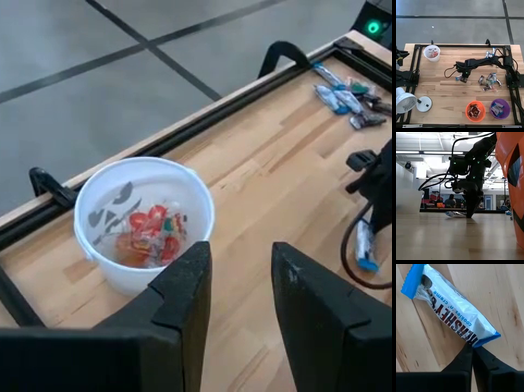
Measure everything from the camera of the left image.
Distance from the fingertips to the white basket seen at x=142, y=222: 13 inches.
